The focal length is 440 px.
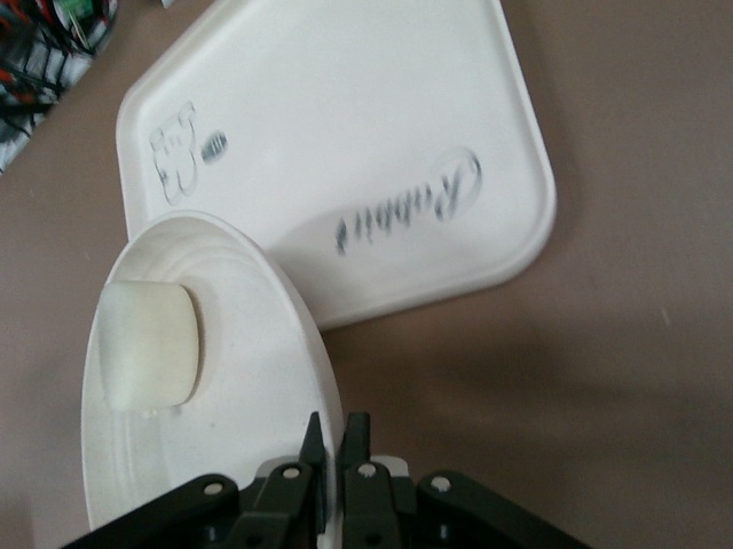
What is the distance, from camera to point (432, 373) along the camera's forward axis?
0.208 metres

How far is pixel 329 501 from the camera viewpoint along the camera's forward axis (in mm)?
125

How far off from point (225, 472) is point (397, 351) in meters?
0.105

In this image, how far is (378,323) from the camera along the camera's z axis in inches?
8.88

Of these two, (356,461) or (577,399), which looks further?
(577,399)

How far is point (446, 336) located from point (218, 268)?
117 millimetres

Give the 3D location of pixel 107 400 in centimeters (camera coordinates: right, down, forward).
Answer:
(-13.0, 6.2, 21.8)

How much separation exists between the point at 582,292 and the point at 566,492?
80mm

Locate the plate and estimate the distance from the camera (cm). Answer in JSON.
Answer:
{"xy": [242, 344], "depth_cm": 21.4}

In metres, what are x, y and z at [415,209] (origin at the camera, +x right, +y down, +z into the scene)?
(0.022, -0.032, 0.211)

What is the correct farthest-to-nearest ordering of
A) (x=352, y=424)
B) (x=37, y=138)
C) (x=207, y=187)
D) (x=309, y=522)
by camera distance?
(x=37, y=138) > (x=207, y=187) > (x=352, y=424) > (x=309, y=522)

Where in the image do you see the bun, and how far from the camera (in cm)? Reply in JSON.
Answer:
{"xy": [150, 344], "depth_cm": 21.7}

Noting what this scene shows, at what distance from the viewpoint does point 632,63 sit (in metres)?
0.164

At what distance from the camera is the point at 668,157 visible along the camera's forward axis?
157 millimetres

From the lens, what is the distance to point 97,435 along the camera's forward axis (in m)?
0.252

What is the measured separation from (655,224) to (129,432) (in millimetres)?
285

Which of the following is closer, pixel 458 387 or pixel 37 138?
pixel 458 387

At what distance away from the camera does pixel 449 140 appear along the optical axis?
201 millimetres

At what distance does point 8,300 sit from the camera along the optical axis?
21.36 inches
